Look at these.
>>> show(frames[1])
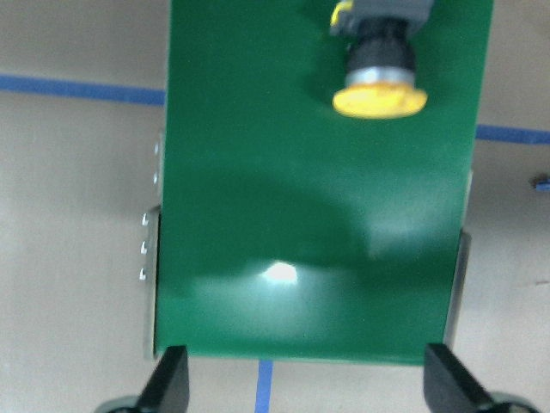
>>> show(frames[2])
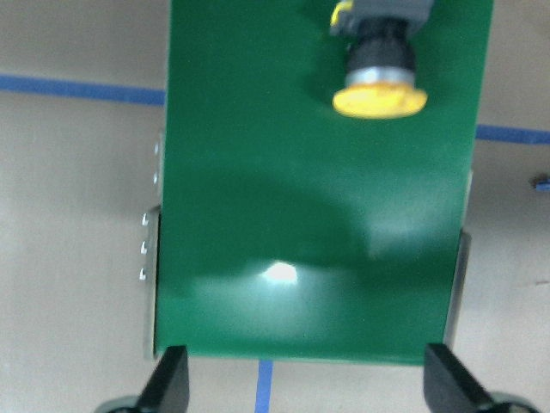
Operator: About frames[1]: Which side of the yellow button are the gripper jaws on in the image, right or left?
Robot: left
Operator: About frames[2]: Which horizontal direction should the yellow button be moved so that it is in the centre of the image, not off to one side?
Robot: left
